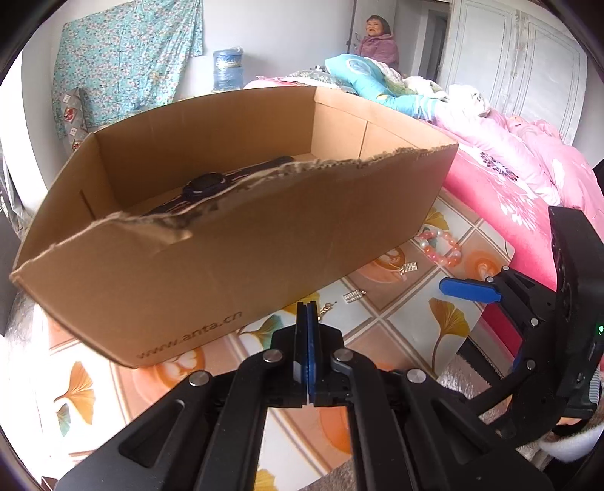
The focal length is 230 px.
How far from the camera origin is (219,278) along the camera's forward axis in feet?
0.34

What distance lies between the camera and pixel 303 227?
0.369 feet

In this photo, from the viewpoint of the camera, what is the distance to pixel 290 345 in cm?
8.9

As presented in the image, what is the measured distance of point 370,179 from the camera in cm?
11.4

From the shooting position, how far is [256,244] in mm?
102

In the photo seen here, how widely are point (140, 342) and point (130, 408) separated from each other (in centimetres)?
6.2

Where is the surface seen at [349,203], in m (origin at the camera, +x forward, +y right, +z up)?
(0.119, 0.025, 0.027)

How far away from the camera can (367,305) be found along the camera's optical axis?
0.566ft

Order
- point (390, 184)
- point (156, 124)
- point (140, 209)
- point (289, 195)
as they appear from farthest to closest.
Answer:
point (140, 209)
point (156, 124)
point (390, 184)
point (289, 195)

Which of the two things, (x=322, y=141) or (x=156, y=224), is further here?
(x=322, y=141)

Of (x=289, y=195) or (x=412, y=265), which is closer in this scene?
(x=289, y=195)

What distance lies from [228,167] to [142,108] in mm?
1889

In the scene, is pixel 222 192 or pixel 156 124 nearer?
pixel 222 192

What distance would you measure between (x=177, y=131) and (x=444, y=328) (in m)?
0.34

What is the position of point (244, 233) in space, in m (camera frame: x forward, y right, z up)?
(0.093, -0.024, 0.009)

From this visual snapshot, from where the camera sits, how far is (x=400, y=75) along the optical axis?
2.516ft

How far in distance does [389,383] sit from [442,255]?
0.19 meters

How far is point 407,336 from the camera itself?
156 millimetres

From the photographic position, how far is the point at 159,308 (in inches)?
3.69

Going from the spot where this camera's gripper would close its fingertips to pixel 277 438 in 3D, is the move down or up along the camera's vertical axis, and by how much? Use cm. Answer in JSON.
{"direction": "down", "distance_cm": 7.4}

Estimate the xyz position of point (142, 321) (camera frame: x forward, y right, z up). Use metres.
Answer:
(0.092, -0.079, -0.033)

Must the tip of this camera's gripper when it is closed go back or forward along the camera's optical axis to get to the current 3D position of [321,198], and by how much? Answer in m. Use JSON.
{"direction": "back", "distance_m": 0.027}

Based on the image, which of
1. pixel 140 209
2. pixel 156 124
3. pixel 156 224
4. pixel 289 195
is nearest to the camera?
pixel 156 224

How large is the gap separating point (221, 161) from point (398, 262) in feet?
0.81

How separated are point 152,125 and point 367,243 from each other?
0.26 m

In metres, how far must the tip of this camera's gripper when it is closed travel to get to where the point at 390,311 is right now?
0.08

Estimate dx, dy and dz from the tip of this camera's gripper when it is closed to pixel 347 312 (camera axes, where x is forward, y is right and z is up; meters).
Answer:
(0.038, 0.034, -0.008)
